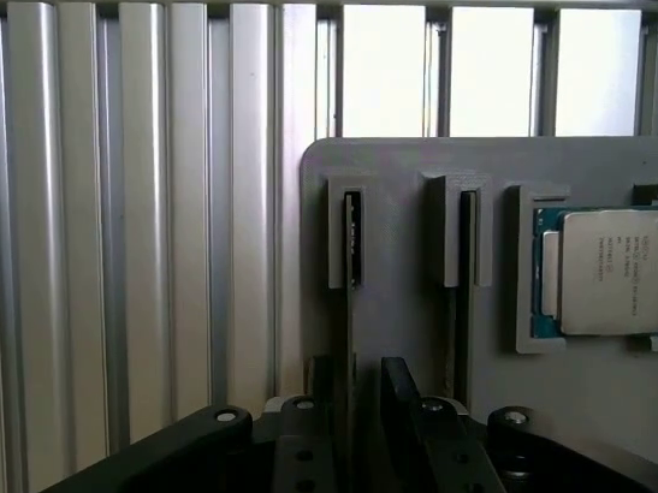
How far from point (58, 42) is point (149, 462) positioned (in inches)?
6.22

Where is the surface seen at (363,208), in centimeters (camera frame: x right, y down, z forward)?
(1.1, -1.2, 14.9)

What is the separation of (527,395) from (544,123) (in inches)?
4.01

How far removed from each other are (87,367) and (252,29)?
14.2 centimetres

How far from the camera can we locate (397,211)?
0.560 feet

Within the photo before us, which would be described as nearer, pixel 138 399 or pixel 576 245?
pixel 576 245

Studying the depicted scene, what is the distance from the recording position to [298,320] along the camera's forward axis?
0.582 ft

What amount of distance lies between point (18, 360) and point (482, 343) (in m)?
0.177

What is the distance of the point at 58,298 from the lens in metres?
0.177

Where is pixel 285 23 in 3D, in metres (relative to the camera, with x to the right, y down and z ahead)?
(-0.016, -0.081, 0.171)

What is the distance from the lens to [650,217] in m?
0.158

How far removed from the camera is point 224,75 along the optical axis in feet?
0.572

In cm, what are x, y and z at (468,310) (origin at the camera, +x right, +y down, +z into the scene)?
(4.3, 2.0, 14.7)

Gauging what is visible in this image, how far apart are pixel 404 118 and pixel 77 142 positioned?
0.122 meters

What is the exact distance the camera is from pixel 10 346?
17.9cm

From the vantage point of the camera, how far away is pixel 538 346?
0.164 metres

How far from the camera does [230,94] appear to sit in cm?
17.4

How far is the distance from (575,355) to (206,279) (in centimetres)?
14.0

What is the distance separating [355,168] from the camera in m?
0.170
